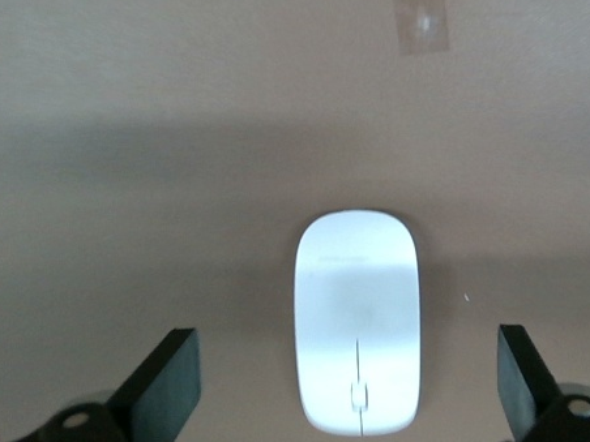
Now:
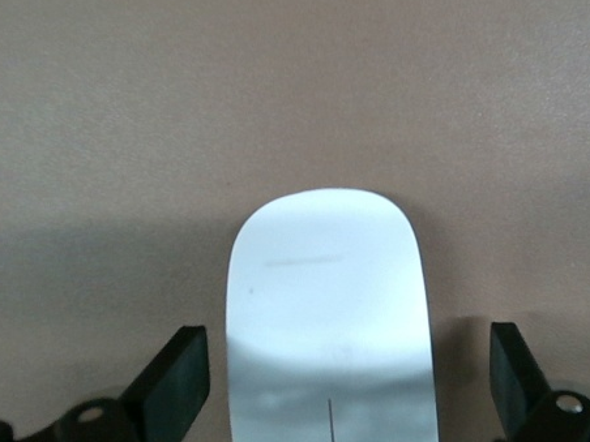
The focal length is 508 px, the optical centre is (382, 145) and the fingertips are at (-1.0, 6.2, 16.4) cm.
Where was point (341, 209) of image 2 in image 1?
[368, 225]
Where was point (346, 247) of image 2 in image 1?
[371, 252]
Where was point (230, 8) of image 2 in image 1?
[294, 78]
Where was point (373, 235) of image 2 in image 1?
[388, 245]
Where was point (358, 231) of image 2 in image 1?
[378, 239]
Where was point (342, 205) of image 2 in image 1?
[369, 222]
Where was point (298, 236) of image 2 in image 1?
[340, 240]
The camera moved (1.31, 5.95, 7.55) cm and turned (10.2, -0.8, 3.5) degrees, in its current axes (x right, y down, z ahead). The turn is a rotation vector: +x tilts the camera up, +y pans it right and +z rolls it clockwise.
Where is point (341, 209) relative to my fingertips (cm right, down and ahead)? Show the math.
Same point in image 1: (368, 225)
Lens distortion: small
With the camera's turn undone = (368, 225) rotated by (-10.2, 0.8, -3.5) degrees = (383, 322)
Parallax in y = 322 − 209 = 113 px
Pixels from centre = 322 − 145 = 177 px
Depth = (focal length × move down − pixels from centre × move ahead) ÷ parallax = (508 × 5.95 − 177 × 7.55) ÷ 113 = (3022.6 − 1336.35) ÷ 113 = 1686.25 ÷ 113 = 14.9 cm
Right of the camera = (x − centre x) × depth ÷ focal length = (341 − 382) × 14.9 ÷ 508 = -1.2 cm
Down from the camera = (y − centre y) × depth ÷ focal length = (209 − 145) × 14.9 ÷ 508 = 1.9 cm
Offset = (right, down, depth) − fingertips = (-1.2, 1.9, 14.9) − (-1.0, 6.2, 16.4) = (-0.2, -4.3, -1.5) cm
Between the fingers? no
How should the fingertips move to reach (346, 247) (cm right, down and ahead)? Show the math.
Same point in image 1: (371, 252)
Lens distortion: small
With the camera's turn undone = (371, 252) rotated by (-10.2, 0.8, -3.5) degrees = (387, 351)
Parallax in y = 351 − 247 = 104 px
Pixels from centre = 351 − 145 = 206 px
Depth = (focal length × move down − pixels from centre × move ahead) ÷ parallax = (508 × 5.95 − 206 × 7.55) ÷ 104 = (3022.6 − 1555.3) ÷ 104 = 1467.3 ÷ 104 = 14.1 cm
Right of the camera = (x − centre x) × depth ÷ focal length = (346 − 382) × 14.1 ÷ 508 = -1.0 cm
Down from the camera = (y − centre y) × depth ÷ focal length = (247 − 145) × 14.1 ÷ 508 = 2.8 cm
Offset = (right, down, depth) − fingertips = (-1.0, 2.8, 14.1) − (-1.0, 6.2, 16.4) = (0.0, -3.4, -2.3) cm
Between the fingers? no
